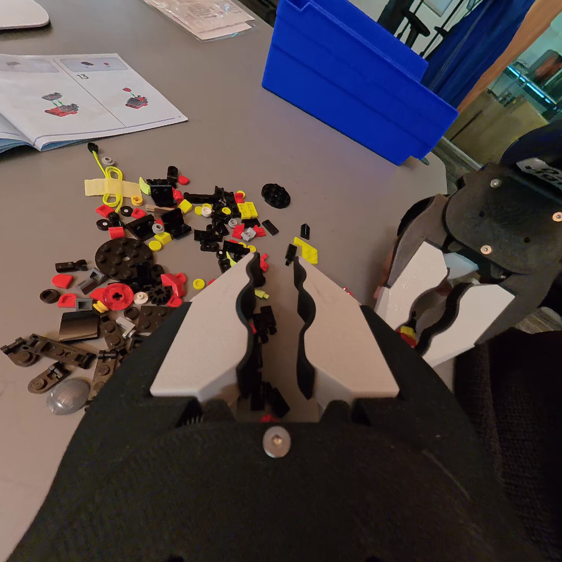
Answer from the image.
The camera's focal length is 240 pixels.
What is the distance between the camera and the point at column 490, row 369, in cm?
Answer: 23.0
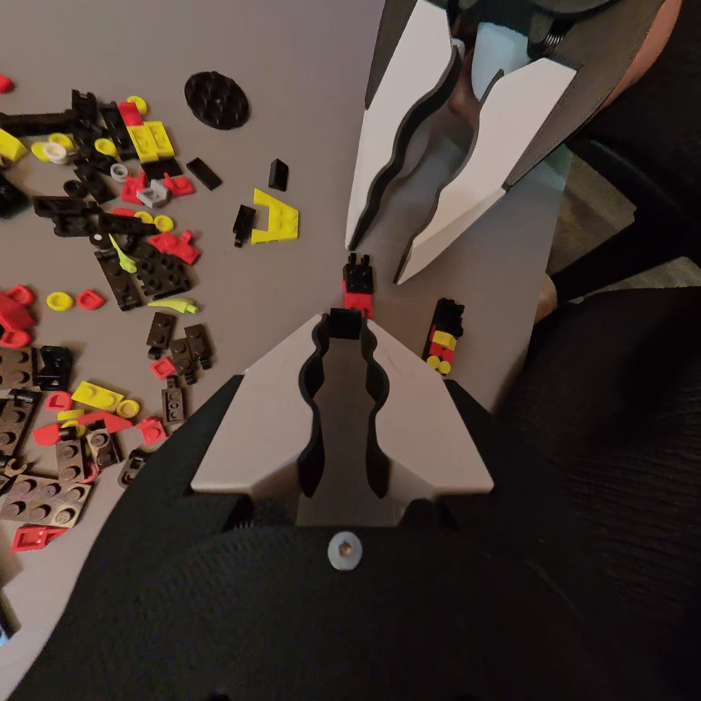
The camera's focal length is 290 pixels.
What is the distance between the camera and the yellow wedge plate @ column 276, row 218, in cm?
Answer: 16.2
